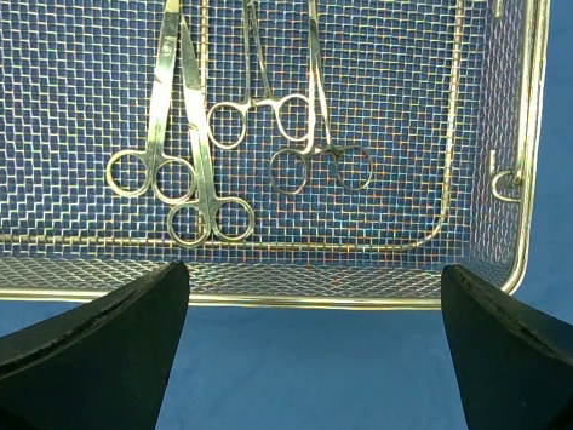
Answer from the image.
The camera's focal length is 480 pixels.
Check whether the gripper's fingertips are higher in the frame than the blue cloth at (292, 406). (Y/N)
Y
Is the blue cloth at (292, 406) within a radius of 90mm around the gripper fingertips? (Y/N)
N
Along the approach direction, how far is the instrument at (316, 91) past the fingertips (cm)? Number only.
16.2
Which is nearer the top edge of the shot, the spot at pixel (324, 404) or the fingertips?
the fingertips
